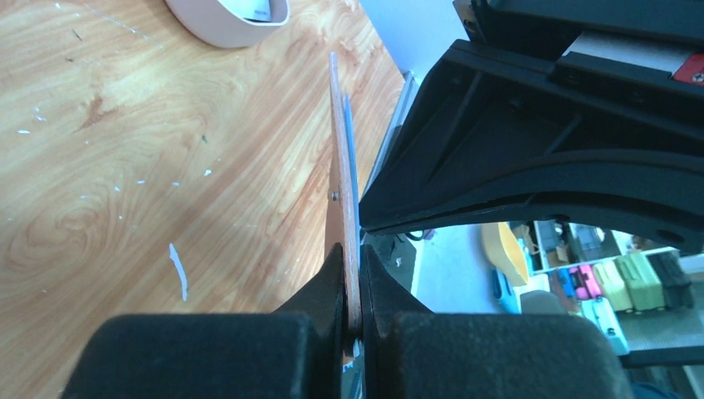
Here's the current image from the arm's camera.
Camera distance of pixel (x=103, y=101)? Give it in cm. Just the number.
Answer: 20.2
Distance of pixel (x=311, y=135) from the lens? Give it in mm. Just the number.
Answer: 361
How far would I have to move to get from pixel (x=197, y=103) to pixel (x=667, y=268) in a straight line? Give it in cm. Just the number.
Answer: 427.6
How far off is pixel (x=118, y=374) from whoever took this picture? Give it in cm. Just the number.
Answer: 3.1
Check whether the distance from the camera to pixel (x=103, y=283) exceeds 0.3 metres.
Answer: no
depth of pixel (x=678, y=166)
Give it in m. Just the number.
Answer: 0.082
